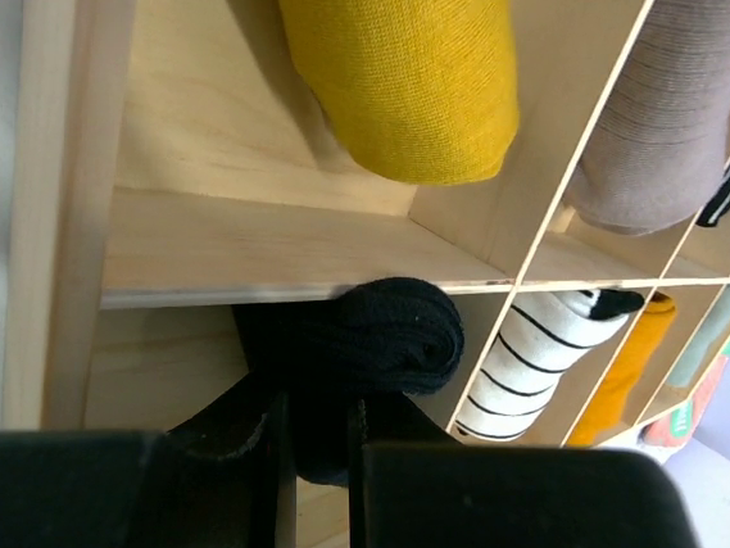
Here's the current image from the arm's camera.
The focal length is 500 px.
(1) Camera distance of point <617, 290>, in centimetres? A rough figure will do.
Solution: 18
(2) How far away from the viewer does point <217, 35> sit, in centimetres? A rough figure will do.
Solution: 11
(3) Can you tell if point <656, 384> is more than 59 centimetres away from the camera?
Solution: No
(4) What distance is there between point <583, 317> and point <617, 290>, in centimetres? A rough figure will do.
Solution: 2
